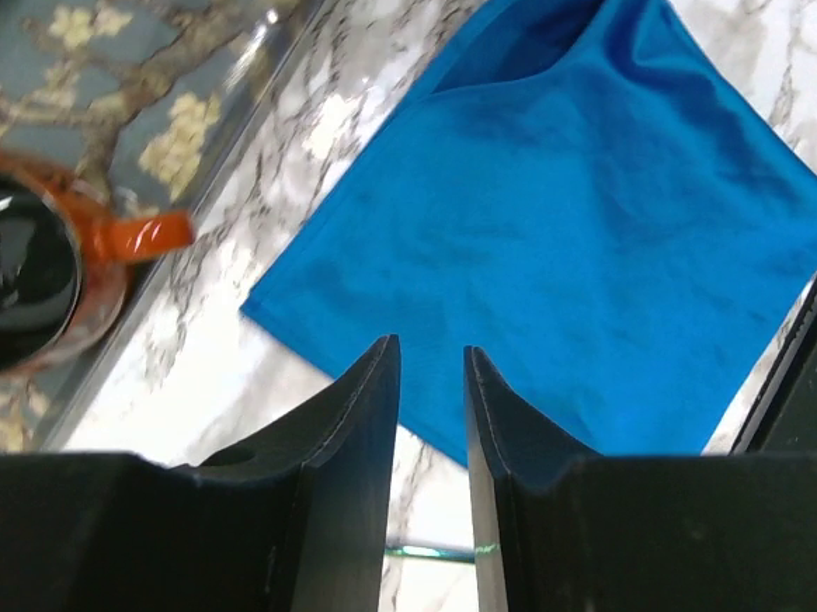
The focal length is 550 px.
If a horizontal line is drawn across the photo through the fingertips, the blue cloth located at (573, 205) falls above it.
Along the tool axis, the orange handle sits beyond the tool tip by 1.9 inches.
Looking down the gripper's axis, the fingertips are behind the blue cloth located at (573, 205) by 5.2 inches.
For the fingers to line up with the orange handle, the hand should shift 4.0 inches to the left.
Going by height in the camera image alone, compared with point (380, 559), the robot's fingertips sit higher.
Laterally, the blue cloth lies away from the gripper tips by 2.7 inches to the right.
